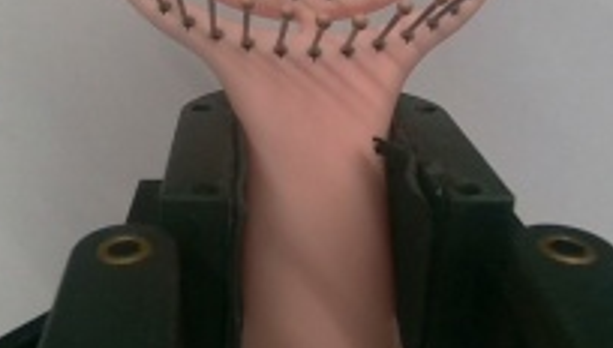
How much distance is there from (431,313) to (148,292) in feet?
0.112

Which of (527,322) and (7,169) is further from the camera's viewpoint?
(7,169)

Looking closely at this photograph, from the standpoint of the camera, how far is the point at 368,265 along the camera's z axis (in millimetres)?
89

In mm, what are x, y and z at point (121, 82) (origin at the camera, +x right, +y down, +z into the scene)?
(-50, -25, 171)

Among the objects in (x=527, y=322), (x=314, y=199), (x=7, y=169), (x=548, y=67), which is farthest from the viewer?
(x=548, y=67)

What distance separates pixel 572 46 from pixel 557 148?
0.123ft

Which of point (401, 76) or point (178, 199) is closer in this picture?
point (178, 199)

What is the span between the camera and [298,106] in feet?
0.298

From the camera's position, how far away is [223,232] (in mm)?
75

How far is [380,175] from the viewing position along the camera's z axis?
9.2 centimetres

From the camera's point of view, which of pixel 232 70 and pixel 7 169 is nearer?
pixel 232 70

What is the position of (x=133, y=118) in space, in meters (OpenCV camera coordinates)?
(-0.045, -0.015, 0.167)

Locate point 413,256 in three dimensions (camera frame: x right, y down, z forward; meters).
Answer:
(0.013, 0.010, 0.083)

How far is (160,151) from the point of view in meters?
0.164

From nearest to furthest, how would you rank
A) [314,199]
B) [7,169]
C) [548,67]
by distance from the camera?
1. [314,199]
2. [7,169]
3. [548,67]

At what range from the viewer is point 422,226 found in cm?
7.9

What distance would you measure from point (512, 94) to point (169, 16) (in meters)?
0.126

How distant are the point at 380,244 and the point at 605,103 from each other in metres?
0.132

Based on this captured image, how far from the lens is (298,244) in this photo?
88 mm

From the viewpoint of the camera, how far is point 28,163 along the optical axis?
0.157 metres

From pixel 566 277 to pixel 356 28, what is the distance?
0.138ft

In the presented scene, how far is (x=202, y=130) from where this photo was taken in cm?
9.1
